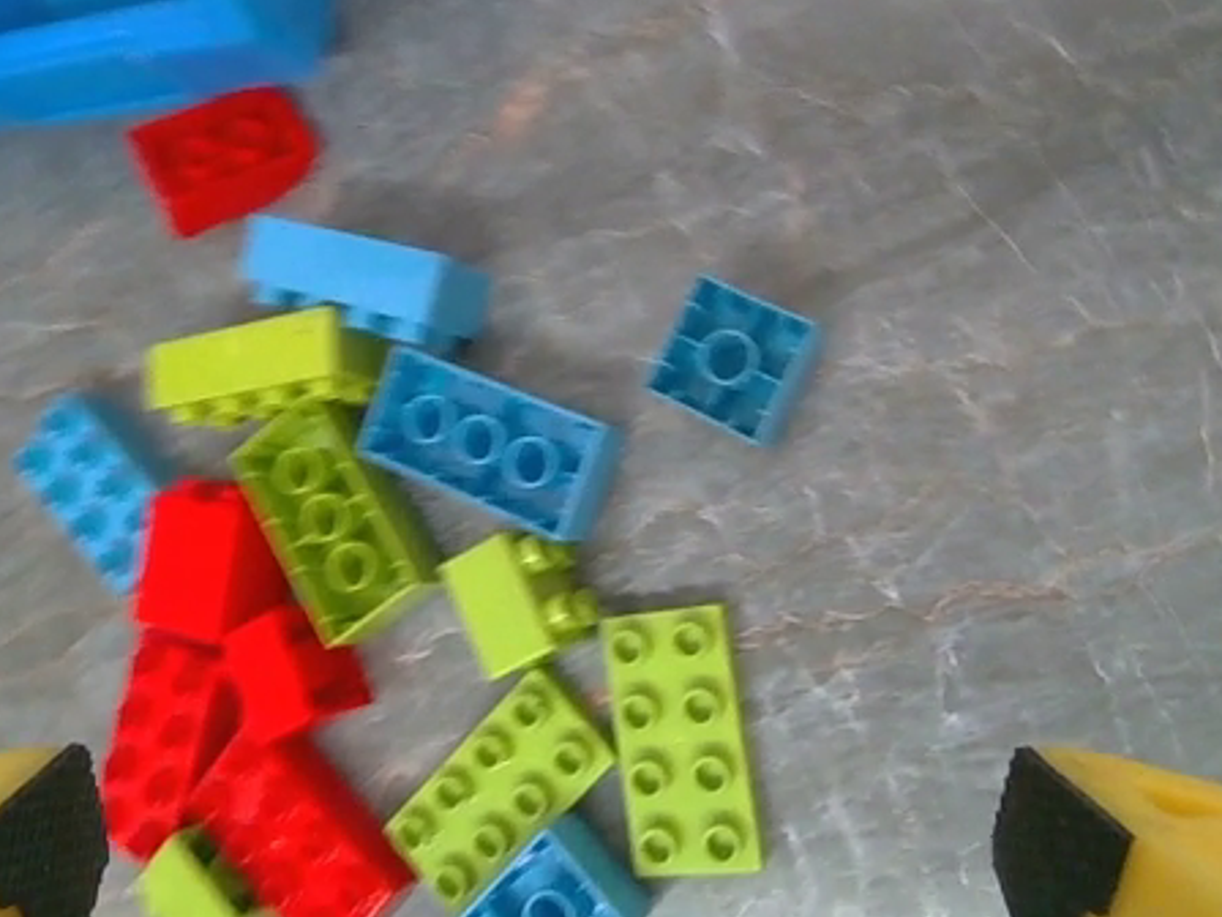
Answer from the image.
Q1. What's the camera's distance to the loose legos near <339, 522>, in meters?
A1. 0.299m

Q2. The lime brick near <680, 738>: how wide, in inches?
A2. 1.3in

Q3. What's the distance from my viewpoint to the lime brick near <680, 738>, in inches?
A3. 10.3in

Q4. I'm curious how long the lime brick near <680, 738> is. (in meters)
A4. 0.063m

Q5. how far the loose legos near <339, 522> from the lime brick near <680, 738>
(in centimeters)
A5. 11.0cm

